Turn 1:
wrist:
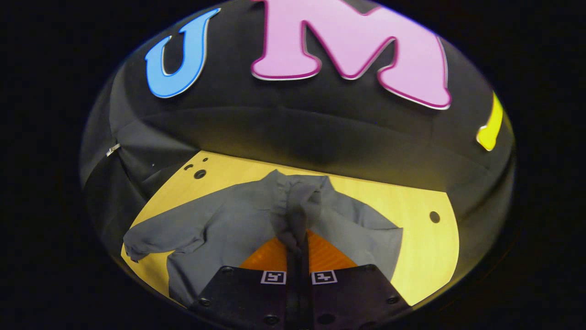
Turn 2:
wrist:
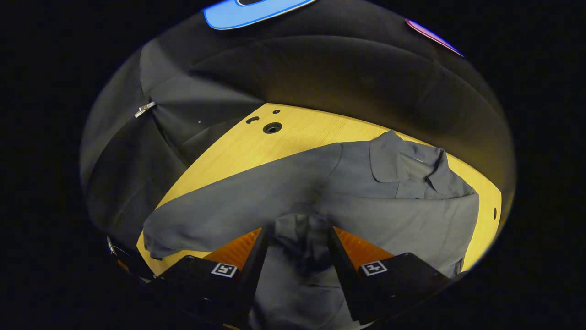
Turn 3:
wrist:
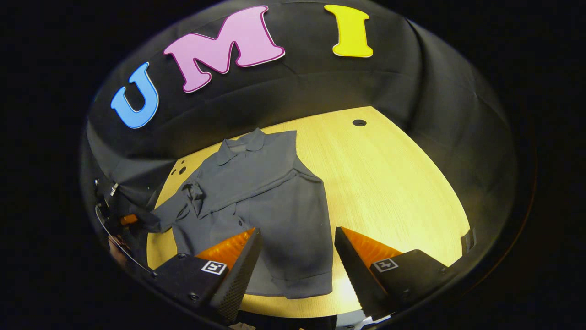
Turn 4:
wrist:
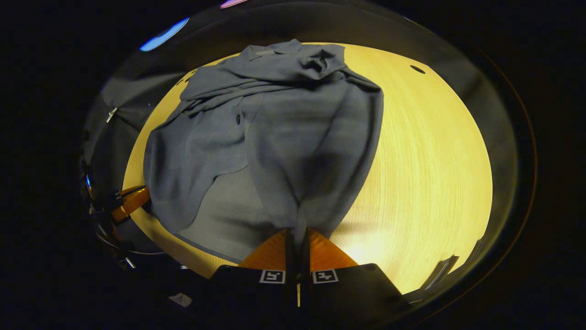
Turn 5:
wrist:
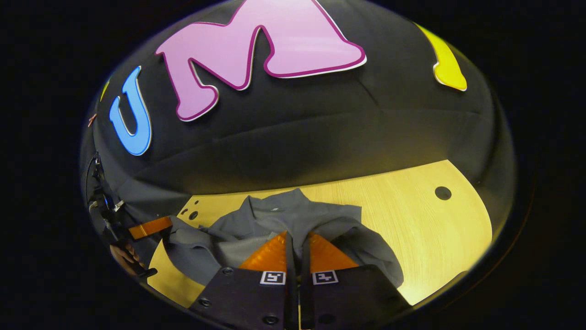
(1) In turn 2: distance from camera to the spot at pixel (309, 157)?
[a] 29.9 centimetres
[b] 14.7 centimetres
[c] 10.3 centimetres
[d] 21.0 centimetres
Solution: a
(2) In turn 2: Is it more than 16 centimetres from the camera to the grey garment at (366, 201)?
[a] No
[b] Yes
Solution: b
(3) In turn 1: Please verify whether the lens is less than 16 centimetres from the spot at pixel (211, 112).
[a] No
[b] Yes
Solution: a
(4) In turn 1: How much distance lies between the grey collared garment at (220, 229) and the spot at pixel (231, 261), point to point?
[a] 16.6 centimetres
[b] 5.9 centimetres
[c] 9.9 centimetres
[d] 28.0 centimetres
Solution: c
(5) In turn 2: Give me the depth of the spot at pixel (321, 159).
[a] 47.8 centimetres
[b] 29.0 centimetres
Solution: b
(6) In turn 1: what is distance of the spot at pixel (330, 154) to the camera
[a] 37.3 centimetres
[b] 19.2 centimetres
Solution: a
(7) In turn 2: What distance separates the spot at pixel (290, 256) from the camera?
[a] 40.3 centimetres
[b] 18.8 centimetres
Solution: b
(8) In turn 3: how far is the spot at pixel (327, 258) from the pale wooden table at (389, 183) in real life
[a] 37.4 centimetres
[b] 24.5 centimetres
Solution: b
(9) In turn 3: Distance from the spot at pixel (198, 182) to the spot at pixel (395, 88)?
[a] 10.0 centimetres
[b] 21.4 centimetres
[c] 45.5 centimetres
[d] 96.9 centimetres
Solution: d
